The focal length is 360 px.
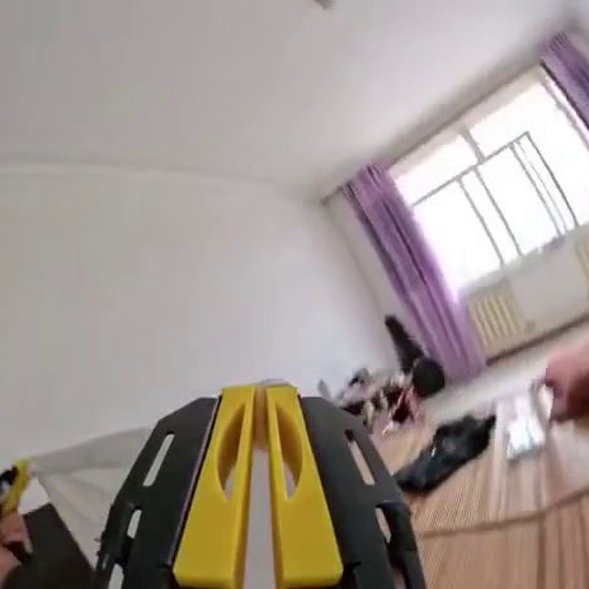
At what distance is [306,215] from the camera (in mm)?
4224

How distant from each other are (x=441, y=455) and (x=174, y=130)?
262.4 centimetres

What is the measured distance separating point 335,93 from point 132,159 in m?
1.717

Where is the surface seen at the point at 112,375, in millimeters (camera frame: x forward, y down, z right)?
(1829, 438, -1035)

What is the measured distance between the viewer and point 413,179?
13.588 feet

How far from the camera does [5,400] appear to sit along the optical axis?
132.4 centimetres

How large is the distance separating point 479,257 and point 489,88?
196.4 centimetres

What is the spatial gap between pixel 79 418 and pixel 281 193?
3.197 meters

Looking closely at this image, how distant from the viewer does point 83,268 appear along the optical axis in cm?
196.4

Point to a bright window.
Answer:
(509, 207)

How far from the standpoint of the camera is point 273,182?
3822mm

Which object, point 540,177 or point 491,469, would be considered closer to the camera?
point 491,469

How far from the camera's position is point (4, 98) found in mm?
1359

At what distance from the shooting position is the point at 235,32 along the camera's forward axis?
5.933ft

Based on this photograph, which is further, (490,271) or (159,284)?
(490,271)

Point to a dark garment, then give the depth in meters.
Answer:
(442, 453), 1.412 meters

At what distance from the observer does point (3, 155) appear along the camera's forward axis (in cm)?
168.6

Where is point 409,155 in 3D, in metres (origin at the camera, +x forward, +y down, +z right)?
(4.057, -1.669, 1.374)
